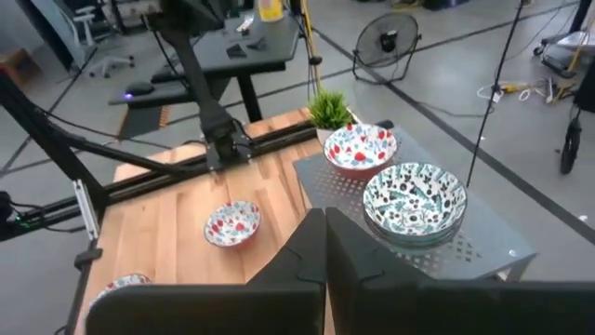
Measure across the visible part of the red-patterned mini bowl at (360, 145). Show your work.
Real span ≈ 10.9 cm
Opposite edges: (335, 167), (386, 130)
Apparent span = √((386 − 335)² + (167 − 130)²) = 63 px
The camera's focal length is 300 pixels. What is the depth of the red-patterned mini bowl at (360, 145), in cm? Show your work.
Distance = focal length × real span ÷ apparent span = 300 × 10.9 ÷ 63 = 51.9 cm
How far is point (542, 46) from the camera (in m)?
2.647
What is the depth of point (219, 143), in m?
0.823
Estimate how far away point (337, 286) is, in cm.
8.3
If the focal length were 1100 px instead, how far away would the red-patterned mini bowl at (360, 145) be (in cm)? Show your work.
Distance = focal length × real span ÷ apparent span = 1100 × 10.9 ÷ 63 = 190.3 cm
